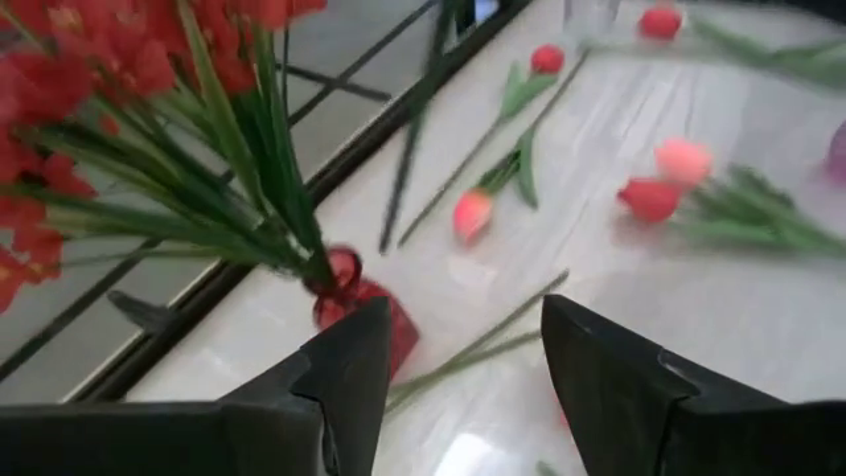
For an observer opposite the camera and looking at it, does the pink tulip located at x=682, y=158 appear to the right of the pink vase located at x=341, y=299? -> no
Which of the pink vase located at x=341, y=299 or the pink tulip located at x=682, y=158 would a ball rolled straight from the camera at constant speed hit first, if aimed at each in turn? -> the pink vase
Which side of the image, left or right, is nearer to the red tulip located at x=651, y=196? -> right
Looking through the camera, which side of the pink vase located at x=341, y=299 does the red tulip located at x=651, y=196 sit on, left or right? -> right
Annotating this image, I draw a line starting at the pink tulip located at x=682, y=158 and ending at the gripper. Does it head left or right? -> left
